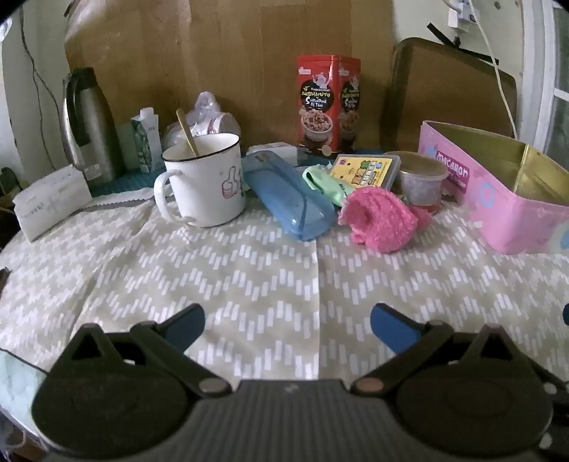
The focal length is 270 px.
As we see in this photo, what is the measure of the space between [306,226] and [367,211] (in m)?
0.056

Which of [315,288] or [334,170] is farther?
[334,170]

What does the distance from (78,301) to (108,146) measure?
1.292 feet

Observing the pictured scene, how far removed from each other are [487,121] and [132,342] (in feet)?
2.274

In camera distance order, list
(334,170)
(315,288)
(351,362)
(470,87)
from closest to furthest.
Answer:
(351,362)
(315,288)
(334,170)
(470,87)

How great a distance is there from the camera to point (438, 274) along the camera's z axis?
19.6 cm

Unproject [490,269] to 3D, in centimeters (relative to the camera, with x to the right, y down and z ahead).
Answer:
(18.2, 2.4, 19.0)

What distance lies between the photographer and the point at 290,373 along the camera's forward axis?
0.140 meters

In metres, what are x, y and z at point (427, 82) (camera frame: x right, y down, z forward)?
(0.283, -0.335, 0.422)

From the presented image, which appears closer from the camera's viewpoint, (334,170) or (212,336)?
(212,336)

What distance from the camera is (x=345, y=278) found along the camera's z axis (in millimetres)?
204

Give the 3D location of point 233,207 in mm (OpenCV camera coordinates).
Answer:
(-62, -38, 278)

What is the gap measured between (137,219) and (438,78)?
1.987 ft

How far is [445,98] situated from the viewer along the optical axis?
17.01 inches

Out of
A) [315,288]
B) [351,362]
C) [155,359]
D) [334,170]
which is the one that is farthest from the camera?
[334,170]

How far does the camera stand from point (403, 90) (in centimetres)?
44.7

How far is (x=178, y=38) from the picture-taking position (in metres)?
0.401

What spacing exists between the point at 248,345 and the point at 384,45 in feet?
1.873

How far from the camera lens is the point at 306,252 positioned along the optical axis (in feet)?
0.763

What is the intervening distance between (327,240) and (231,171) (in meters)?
0.120

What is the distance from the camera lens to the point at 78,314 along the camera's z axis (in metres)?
0.174

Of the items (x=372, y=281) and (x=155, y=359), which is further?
(x=372, y=281)

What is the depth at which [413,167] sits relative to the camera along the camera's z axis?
255 mm
